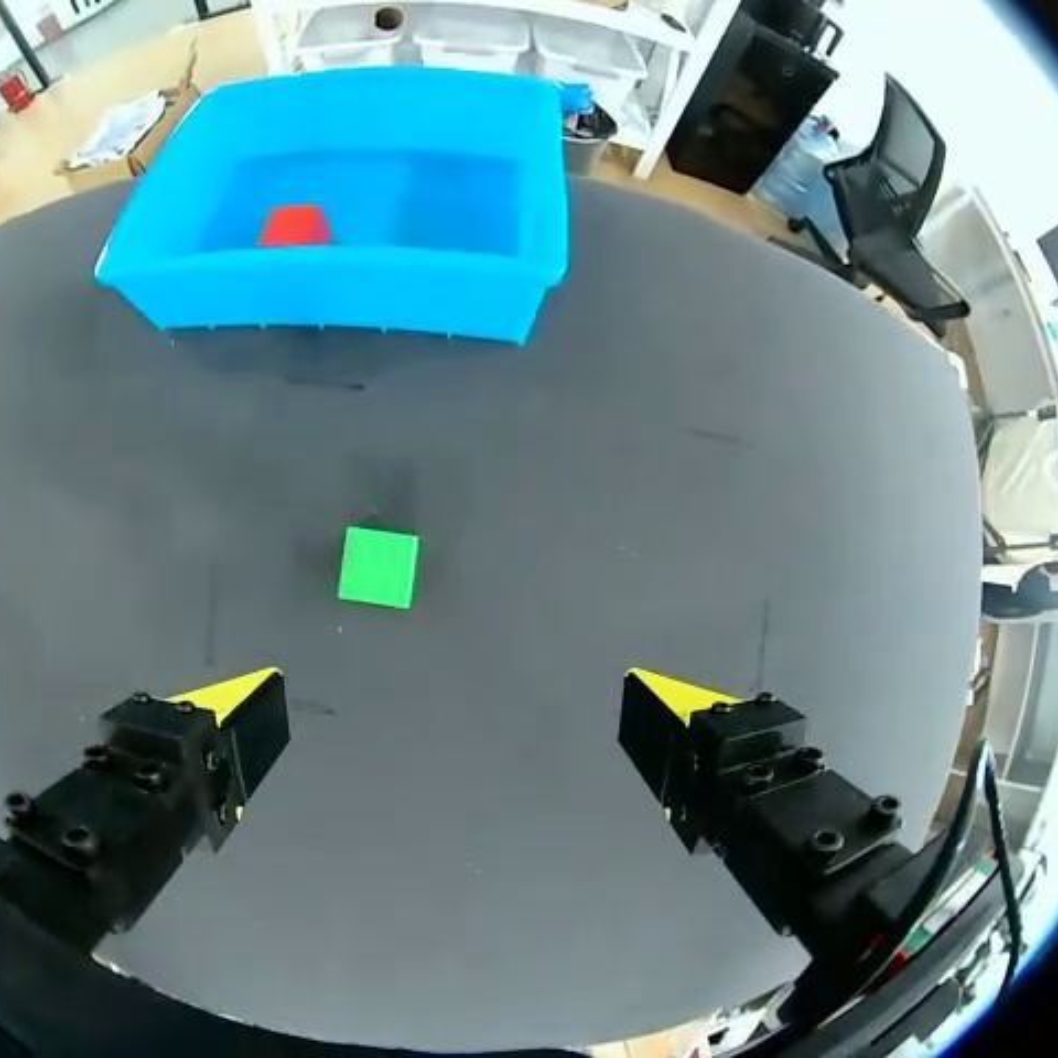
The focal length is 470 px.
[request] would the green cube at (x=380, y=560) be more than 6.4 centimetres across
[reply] no
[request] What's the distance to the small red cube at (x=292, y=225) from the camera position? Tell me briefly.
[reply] Its depth is about 19.6 centimetres.
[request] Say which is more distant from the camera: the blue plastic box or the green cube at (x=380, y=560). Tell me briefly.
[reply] The blue plastic box is the more distant one.
